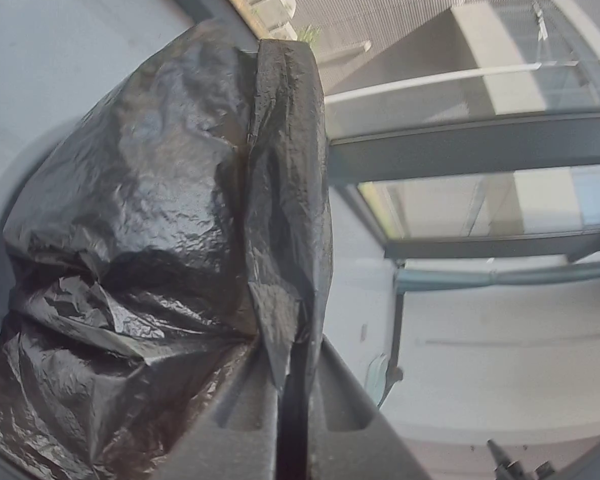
[request] Which is nearer in depth, point x=463, y=246 or point x=87, y=23?
[reply] point x=87, y=23
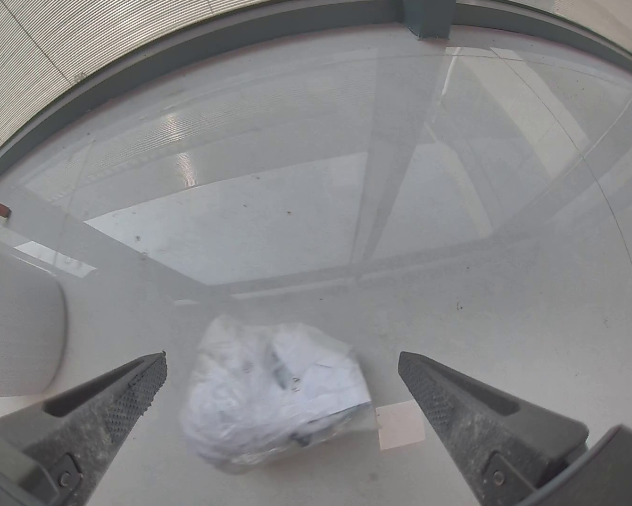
[request] Which is nearer in depth, point x=389, y=424 or point x=132, y=142?
[reply] point x=389, y=424
